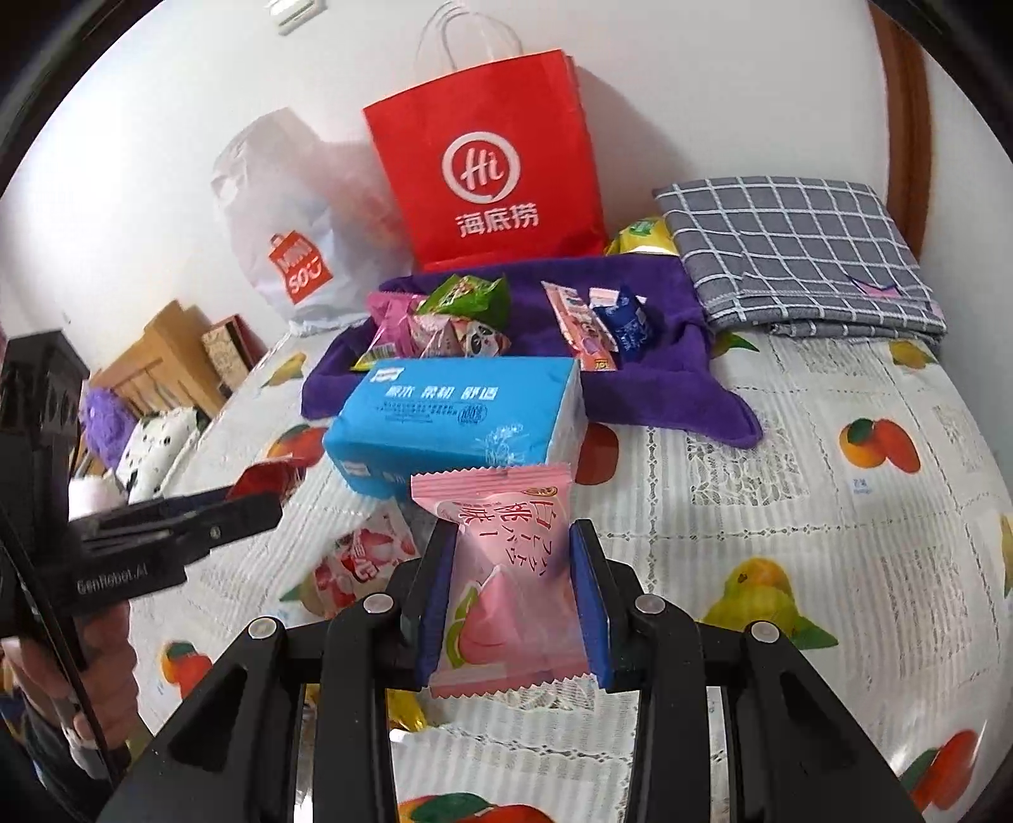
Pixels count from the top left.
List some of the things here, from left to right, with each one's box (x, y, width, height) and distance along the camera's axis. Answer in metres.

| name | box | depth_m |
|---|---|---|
| white plastic bag | [211, 109, 201, 227] | 0.381 |
| red and white candy packet | [280, 500, 138, 125] | 0.207 |
| purple towel | [302, 253, 460, 195] | 0.233 |
| blue tissue pack | [323, 356, 264, 143] | 0.225 |
| red paper bag | [365, 50, 242, 221] | 0.338 |
| yellow snack packet | [386, 689, 43, 43] | 0.143 |
| green snack packet | [415, 275, 95, 56] | 0.319 |
| dark blue snack packet | [593, 285, 62, 76] | 0.291 |
| yellow snack packet | [605, 217, 73, 39] | 0.379 |

